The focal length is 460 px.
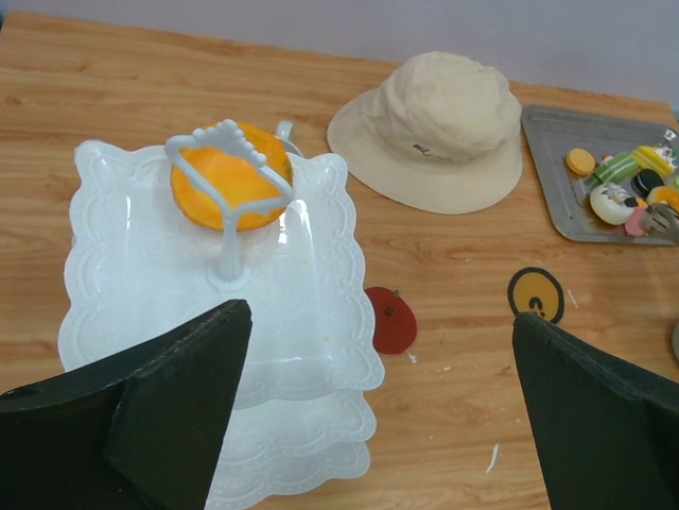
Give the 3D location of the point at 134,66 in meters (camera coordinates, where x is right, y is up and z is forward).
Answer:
(-0.268, 0.247, 0.626)

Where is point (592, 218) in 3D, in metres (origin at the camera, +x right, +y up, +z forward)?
(0.388, 0.056, 0.666)

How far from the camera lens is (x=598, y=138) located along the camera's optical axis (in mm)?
751

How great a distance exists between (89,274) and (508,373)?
1.506 feet

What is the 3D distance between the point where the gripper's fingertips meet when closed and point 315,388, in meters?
0.093

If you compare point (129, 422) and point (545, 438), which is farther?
point (545, 438)

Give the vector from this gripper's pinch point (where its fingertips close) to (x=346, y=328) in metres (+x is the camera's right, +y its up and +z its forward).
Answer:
(-0.009, -0.019, 0.098)

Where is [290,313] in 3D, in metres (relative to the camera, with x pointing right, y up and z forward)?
(-0.026, -0.031, 0.247)

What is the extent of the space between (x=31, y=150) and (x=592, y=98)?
2.840 feet

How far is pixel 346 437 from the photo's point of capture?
336 millimetres

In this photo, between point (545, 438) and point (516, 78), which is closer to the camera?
point (545, 438)

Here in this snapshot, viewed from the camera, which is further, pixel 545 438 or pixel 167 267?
pixel 167 267

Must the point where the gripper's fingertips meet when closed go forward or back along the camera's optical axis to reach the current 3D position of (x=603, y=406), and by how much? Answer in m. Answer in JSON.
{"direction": "back", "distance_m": 0.066}

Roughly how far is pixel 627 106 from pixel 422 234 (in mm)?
544

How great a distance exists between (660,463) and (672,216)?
657mm

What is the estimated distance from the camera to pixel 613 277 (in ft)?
2.048

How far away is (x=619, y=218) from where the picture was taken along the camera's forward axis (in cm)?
64.1

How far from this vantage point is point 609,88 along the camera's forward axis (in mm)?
803

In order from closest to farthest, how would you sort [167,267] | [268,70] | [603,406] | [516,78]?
[603,406] < [167,267] < [268,70] < [516,78]

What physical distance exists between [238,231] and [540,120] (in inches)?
26.37

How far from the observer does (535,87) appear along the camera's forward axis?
2.545 feet

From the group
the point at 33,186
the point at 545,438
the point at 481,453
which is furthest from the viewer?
the point at 33,186

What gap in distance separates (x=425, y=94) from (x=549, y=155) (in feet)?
0.953

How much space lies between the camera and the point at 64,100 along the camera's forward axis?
1.911 feet

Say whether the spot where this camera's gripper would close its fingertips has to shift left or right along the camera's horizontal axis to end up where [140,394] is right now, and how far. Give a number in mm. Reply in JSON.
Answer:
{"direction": "left", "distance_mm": 50}

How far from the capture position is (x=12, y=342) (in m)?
0.453

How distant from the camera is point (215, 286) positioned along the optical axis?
0.245m
